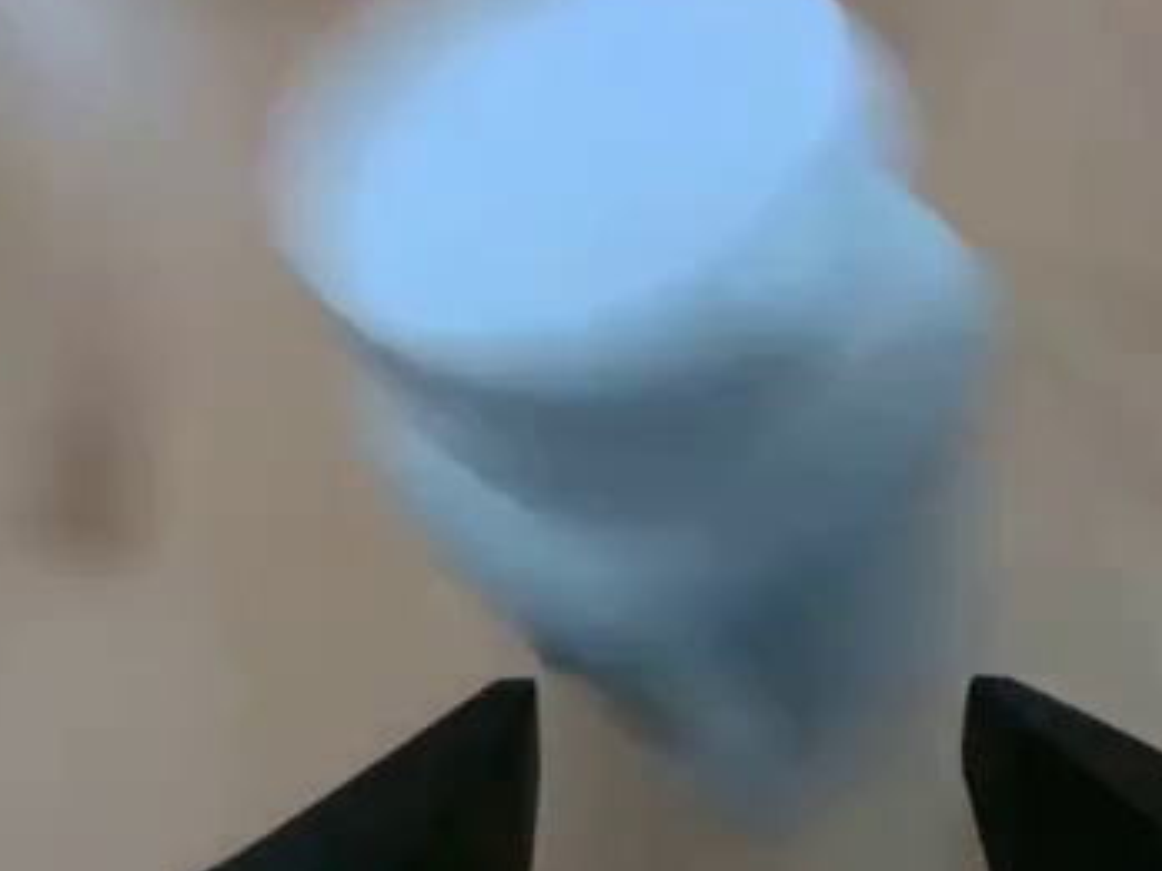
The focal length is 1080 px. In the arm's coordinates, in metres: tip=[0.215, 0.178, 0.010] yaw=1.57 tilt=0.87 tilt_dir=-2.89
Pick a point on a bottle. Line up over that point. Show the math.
Bottle: pixel (642, 325)
Going straight down, the gripper lands at: (751, 714)
Error right in the image ≈ 0.003 m
Error up in the image ≈ 0.010 m
Image right, in the arm's axes = (cos(yaw), sin(yaw)) = (cos(1.57), sin(1.57)) = (0.001, 1.000)
Image up, in the arm's axes = (-sin(yaw), cos(yaw)) = (-1.000, 0.001)
Move = error right × image right + error up × image up = 0.003 × (0.001, 1.000) + 0.010 × (-1.000, 0.001) = (-0.010, 0.003) m
Target = tip + move = (0.215, 0.178) + (-0.010, 0.003) = (0.205, 0.181) m
Distance to move = √((-0.010)² + 0.003²) = 0.010 m
Lined up before moving (within 0.02 m)? 0.010 < 0.02, so yes
